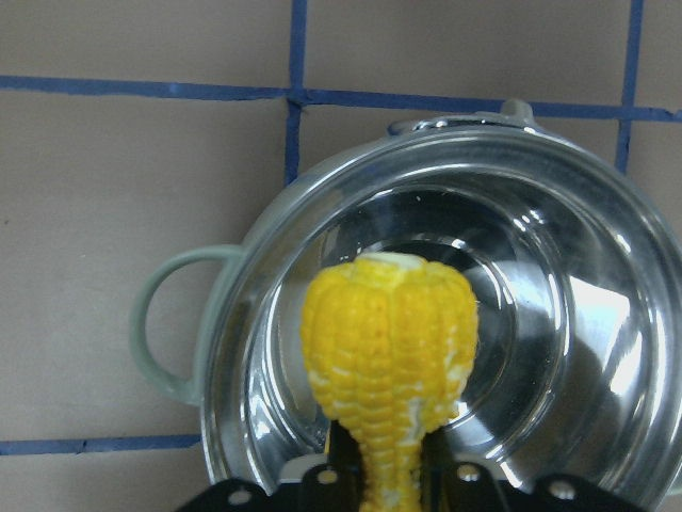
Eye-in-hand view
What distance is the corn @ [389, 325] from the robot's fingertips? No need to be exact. About 0.05 m.
